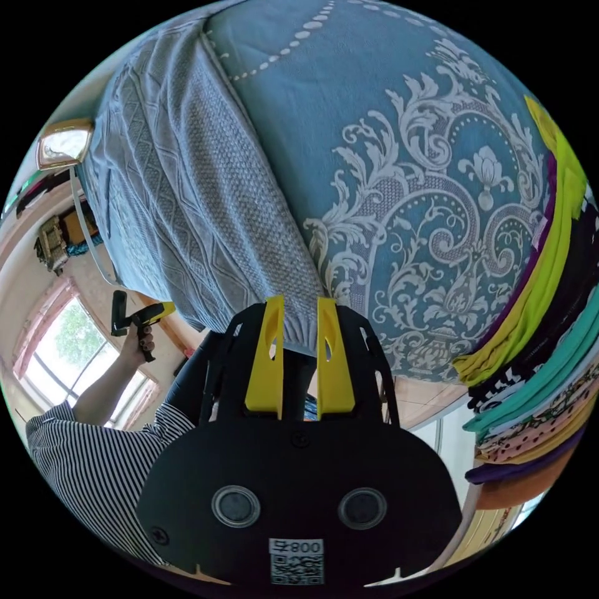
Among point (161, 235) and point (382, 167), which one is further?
point (161, 235)

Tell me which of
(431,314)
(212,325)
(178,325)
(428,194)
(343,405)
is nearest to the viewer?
(343,405)

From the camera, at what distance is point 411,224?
0.164 meters

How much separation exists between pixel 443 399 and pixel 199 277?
7.999 feet

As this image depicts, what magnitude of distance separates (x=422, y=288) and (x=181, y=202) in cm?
42.5

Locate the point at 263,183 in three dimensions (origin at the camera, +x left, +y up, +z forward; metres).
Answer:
(0.047, 0.150, 0.185)

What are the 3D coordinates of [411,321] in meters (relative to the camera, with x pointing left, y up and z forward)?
(-0.170, -0.028, 0.239)

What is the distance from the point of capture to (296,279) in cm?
26.9

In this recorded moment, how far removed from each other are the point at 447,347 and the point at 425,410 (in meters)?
2.356

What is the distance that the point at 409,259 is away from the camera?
19.0 centimetres

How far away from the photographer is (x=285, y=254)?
0.803ft

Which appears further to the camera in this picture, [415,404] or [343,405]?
[415,404]

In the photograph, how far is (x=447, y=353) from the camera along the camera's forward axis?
24.2 centimetres

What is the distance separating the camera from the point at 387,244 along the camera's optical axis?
0.632 ft

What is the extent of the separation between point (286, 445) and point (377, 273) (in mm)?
223

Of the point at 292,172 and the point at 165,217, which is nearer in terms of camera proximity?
the point at 292,172

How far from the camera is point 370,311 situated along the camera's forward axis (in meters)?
0.259

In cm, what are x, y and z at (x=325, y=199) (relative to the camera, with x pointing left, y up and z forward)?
(-2.9, 12.6, 18.9)

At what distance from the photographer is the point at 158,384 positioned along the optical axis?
3101mm

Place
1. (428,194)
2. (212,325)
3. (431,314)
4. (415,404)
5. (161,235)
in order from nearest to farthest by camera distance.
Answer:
1. (428,194)
2. (431,314)
3. (161,235)
4. (212,325)
5. (415,404)

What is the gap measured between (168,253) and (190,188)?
8.32 inches

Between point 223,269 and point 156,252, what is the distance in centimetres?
31.3

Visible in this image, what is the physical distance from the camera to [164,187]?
0.233 metres
